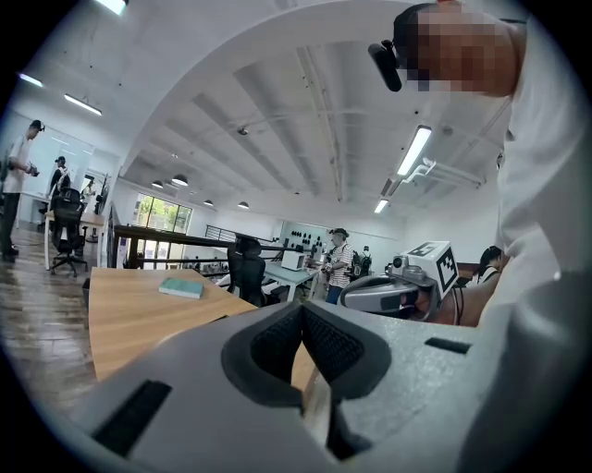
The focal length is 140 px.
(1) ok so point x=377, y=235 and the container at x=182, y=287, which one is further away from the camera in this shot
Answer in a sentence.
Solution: My answer is point x=377, y=235.
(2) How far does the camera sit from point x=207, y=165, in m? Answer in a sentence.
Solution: That's 4.71 m.
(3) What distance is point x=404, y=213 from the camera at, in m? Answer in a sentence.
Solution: I'd estimate 4.85 m.
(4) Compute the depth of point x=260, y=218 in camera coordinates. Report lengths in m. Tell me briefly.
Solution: Maybe 6.05 m.
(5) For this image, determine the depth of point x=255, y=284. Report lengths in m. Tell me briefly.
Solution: Maybe 1.21 m.
